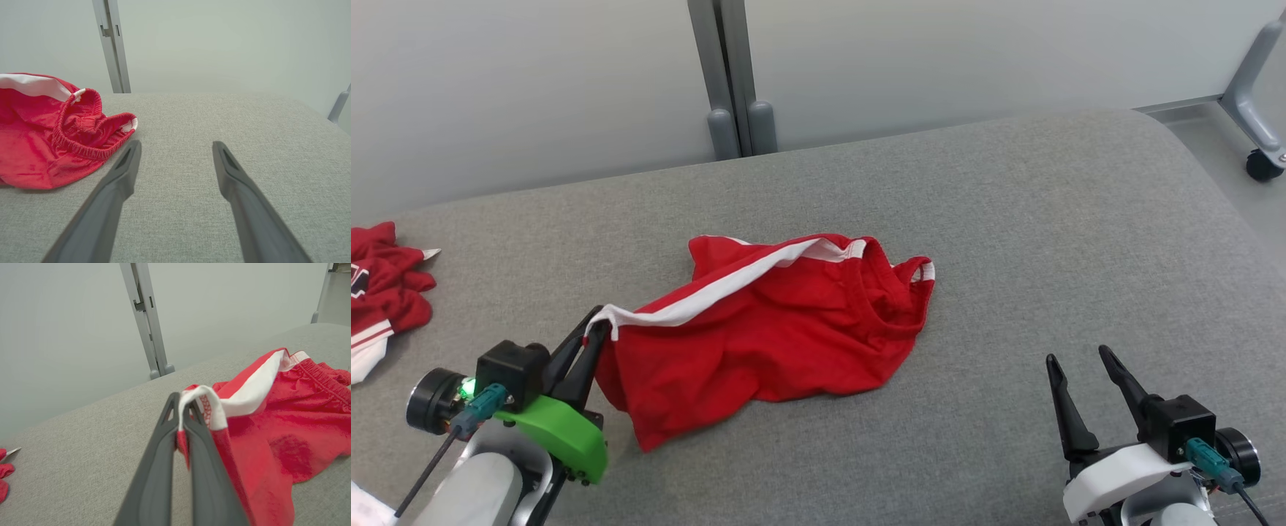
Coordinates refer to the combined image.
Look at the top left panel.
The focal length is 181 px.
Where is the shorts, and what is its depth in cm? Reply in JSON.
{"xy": [9, 138], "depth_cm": 23.3}
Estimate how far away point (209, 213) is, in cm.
18.9
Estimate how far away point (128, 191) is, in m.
0.084
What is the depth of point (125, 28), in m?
0.641
